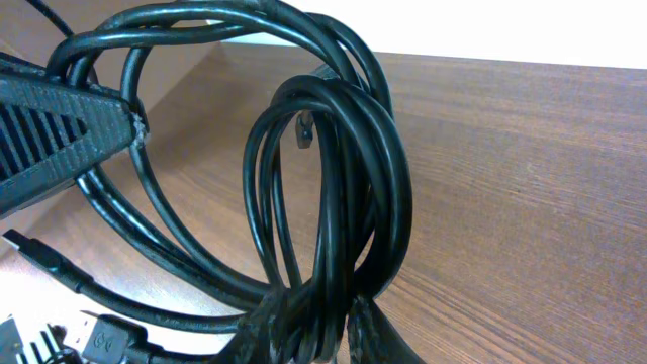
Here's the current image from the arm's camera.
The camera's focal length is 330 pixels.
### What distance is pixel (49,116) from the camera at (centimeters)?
11.4 centimeters

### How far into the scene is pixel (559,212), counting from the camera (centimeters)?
37.0 centimeters

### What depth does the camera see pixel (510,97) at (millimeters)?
490 millimeters

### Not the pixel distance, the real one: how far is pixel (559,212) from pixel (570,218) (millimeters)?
12 millimeters

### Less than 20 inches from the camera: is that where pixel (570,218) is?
Yes

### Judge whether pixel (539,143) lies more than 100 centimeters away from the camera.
No

